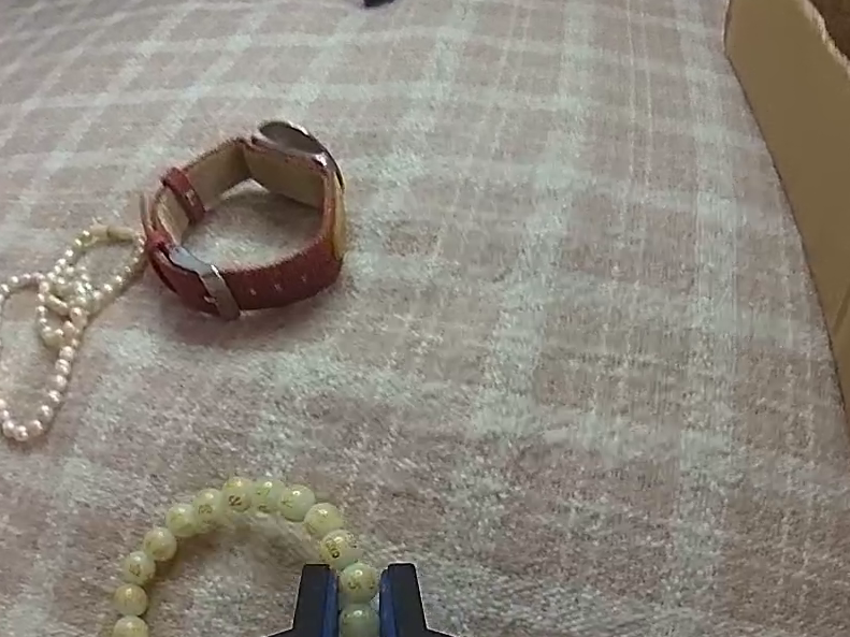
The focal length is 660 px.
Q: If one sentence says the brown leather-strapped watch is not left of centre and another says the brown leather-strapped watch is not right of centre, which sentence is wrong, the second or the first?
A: the first
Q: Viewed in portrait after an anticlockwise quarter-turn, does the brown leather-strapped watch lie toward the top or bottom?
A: bottom
